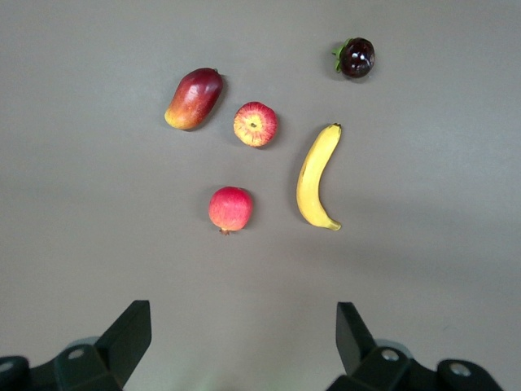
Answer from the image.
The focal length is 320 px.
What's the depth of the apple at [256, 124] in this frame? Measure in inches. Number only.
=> 20.3
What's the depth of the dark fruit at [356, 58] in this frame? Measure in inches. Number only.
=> 19.7
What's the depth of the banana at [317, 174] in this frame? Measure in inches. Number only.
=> 21.7
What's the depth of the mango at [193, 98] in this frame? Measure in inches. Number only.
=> 20.7
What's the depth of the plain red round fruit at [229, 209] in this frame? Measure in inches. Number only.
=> 21.2
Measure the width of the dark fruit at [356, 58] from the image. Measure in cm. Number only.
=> 5.5
